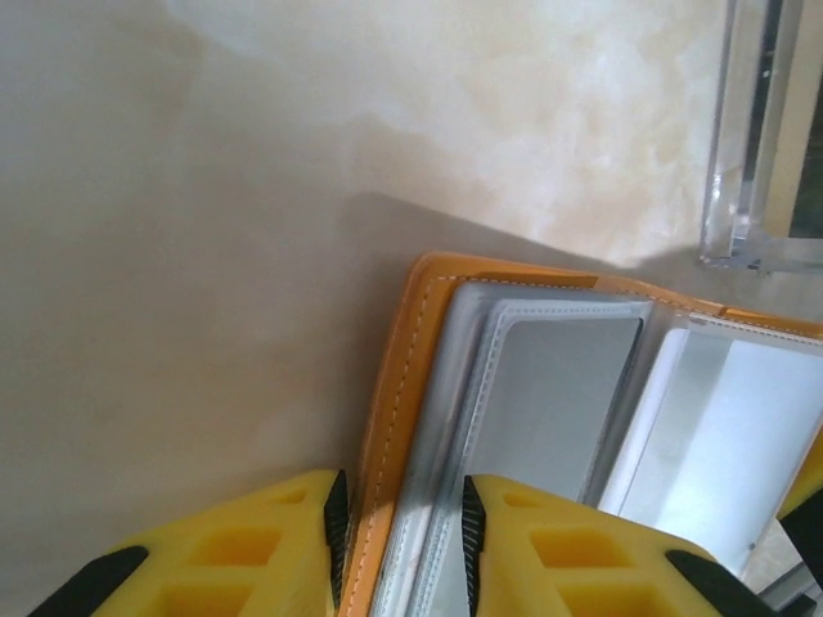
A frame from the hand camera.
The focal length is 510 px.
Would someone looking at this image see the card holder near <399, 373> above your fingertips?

Yes.

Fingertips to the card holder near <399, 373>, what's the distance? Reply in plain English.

Straight-line range from the fingertips to the card holder near <399, 373>: 24 mm.

